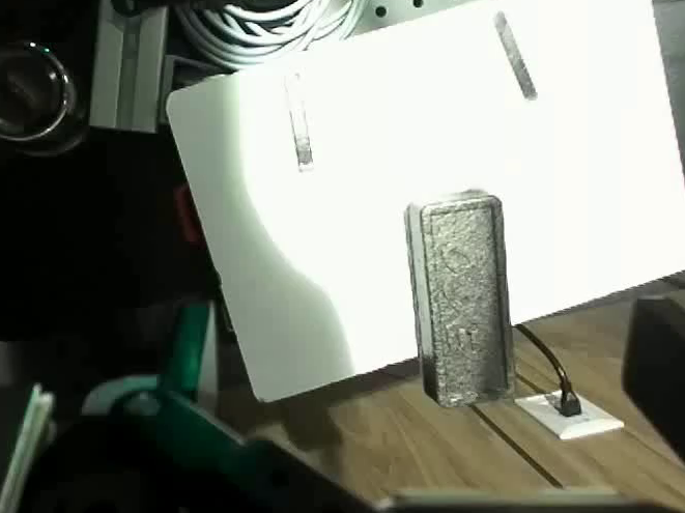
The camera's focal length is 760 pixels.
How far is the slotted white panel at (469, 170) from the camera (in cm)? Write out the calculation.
Real size ≈ 29.7 cm
Edges: (209, 250), (670, 110)
Size in the image = √((670 − 209)² + (250 − 110)²) = 482 px
Distance = focal length × real size / size in the image = 760 × 29.7 / 482 = 46.8 cm
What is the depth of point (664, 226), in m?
0.482
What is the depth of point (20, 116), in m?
0.463
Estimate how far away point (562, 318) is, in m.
1.520
